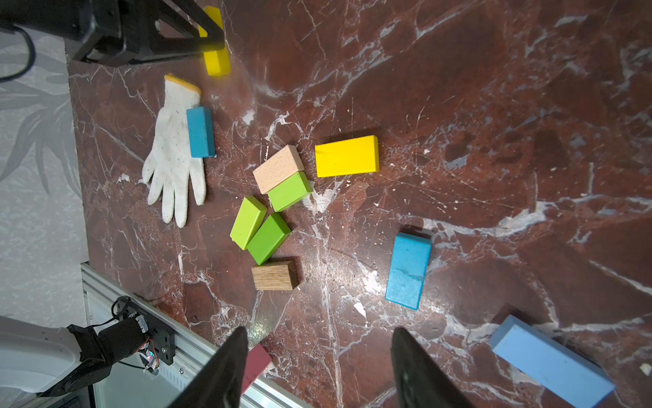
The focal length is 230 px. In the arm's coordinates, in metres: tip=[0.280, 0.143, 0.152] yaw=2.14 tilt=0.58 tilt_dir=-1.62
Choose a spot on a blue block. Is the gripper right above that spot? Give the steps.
Blue block: pixel (564, 371)
Spot straight below the gripper: (391, 241)
Error right in the image ≈ 0.126 m
Error up in the image ≈ -0.067 m
Image right, in the arm's axes = (cos(yaw), sin(yaw)) = (cos(2.14), sin(2.14)) = (-0.539, 0.842)
Image up, in the arm's axes = (-sin(yaw), cos(yaw)) = (-0.842, -0.539)
Move = error right × image right + error up × image up = 0.126 × (-0.539, 0.842) + (-0.067) × (-0.842, -0.539) = (-0.012, 0.142) m
New position = tip + move = (0.280, 0.143) + (-0.012, 0.142) = (0.268, 0.285) m
Distance to move = √((-0.012)² + 0.142²) = 0.143 m
Lined up (within 0.02 m)? 0.143 ≥ 0.02, so no
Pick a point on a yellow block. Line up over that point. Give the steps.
Yellow block: pixel (349, 156)
Spot straight below the gripper: (391, 241)
Error right in the image ≈ -0.039 m
Error up in the image ≈ 0.076 m
Image right, in the arm's axes = (cos(yaw), sin(yaw)) = (cos(2.14), sin(2.14)) = (-0.539, 0.842)
Image up, in the arm's axes = (-sin(yaw), cos(yaw)) = (-0.842, -0.539)
Move = error right × image right + error up × image up = -0.039 × (-0.539, 0.842) + 0.076 × (-0.842, -0.539) = (-0.043, -0.074) m
New position = tip + move = (0.280, 0.143) + (-0.043, -0.074) = (0.237, 0.069) m
Distance to move = √((-0.043)² + (-0.074)²) = 0.086 m
Lined up before the move (within 0.02 m)? 0.086 ≥ 0.02, so no
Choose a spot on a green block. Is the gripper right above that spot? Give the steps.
Green block: pixel (275, 231)
Spot straight below the gripper: (391, 241)
Error right in the image ≈ -0.130 m
Error up in the image ≈ -0.002 m
Image right, in the arm's axes = (cos(yaw), sin(yaw)) = (cos(2.14), sin(2.14)) = (-0.539, 0.842)
Image up, in the arm's axes = (-sin(yaw), cos(yaw)) = (-0.842, -0.539)
Move = error right × image right + error up × image up = -0.130 × (-0.539, 0.842) + (-0.002) × (-0.842, -0.539) = (0.072, -0.108) m
New position = tip + move = (0.280, 0.143) + (0.072, -0.108) = (0.352, 0.035) m
Distance to move = √(0.072² + (-0.108)²) = 0.130 m
Lined up (within 0.02 m)? 0.130 ≥ 0.02, so no
